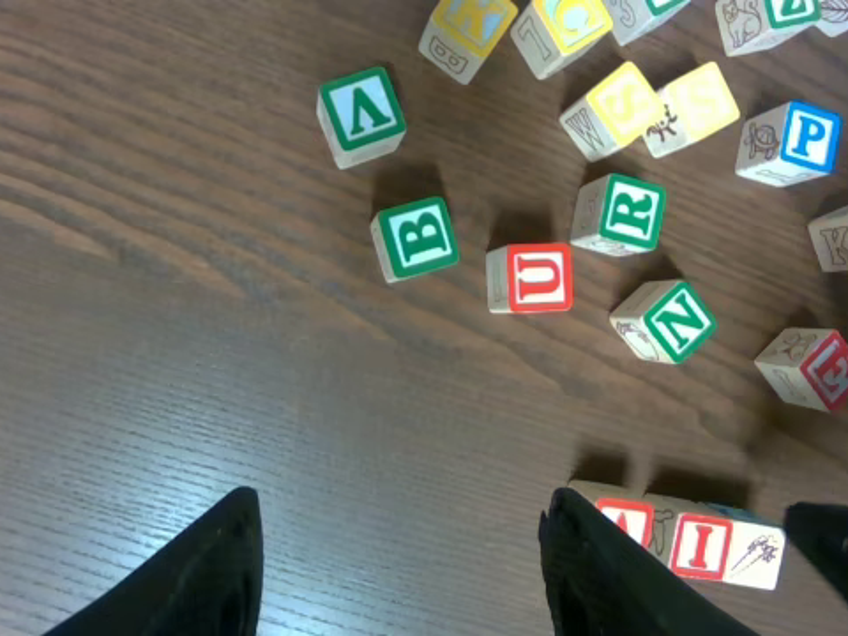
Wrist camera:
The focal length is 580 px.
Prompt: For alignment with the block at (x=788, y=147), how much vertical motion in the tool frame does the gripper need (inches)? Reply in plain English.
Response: Looks like 1.0 in up.

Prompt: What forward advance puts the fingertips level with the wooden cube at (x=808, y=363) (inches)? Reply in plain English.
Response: About 6.7 in, forward only.

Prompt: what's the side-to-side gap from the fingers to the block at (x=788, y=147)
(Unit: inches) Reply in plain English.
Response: About 7.4 in right.

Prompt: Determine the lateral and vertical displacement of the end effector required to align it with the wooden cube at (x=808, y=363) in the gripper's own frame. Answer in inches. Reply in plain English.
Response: Move the gripper 7.9 in right and 2.7 in down.

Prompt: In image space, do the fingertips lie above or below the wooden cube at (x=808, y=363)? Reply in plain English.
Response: In the image, the fingertips are below the wooden cube at (x=808, y=363).

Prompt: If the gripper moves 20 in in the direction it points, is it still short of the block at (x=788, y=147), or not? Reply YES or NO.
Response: NO

